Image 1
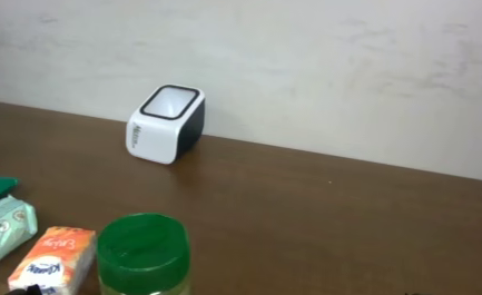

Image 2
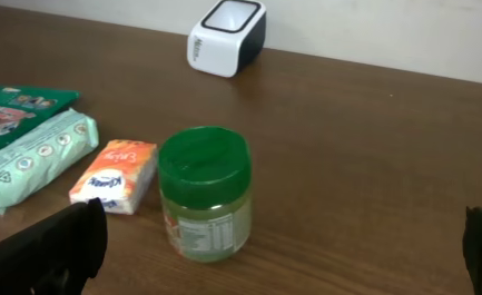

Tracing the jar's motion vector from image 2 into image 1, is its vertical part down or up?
down
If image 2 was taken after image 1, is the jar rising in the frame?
yes
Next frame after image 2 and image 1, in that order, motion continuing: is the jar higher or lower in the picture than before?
lower
